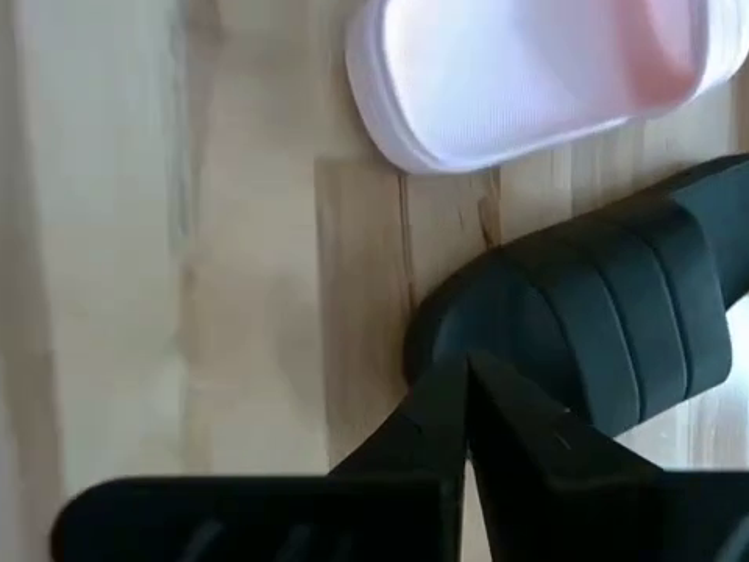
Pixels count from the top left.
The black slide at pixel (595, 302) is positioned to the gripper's right.
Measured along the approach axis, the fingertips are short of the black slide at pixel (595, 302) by 9 centimetres.
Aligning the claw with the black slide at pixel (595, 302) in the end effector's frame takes 6 centimetres right and 2 centimetres down.
